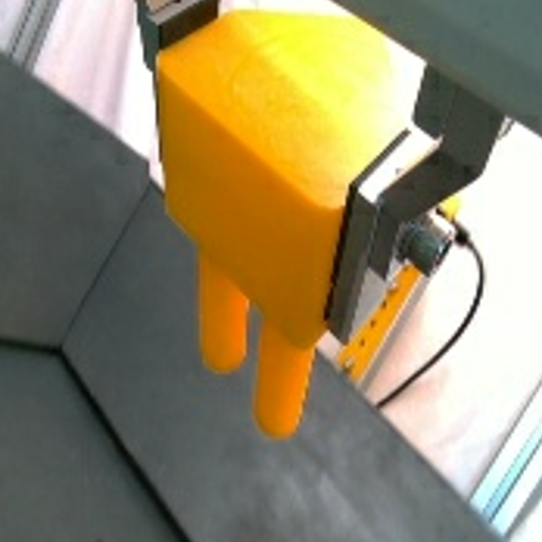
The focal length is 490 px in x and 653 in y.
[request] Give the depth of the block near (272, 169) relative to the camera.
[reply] 13.0 centimetres
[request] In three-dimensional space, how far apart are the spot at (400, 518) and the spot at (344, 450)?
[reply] 6.4 centimetres
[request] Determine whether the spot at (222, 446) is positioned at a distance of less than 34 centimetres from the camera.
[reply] no
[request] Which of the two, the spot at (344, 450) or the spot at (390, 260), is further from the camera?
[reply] the spot at (344, 450)
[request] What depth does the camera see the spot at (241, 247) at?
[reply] 14.9 centimetres
